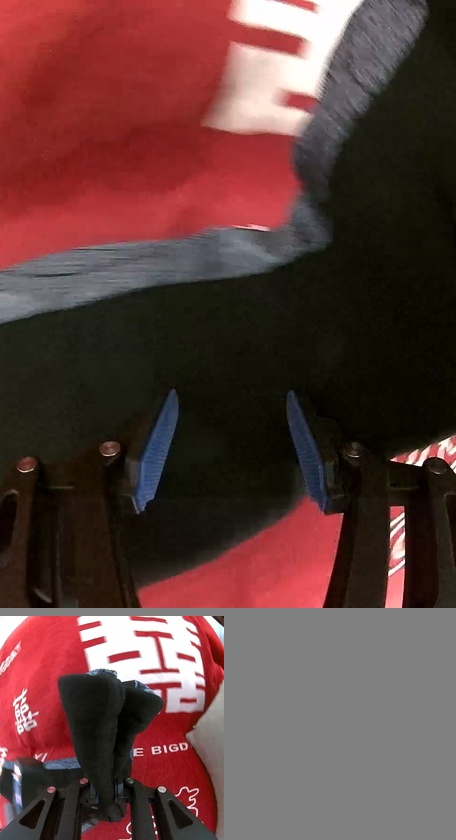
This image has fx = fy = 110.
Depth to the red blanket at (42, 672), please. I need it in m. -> 0.21m
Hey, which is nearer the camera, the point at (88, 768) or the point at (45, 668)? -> the point at (88, 768)
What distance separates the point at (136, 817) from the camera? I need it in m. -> 0.04m
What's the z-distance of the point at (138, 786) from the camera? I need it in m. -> 0.07m
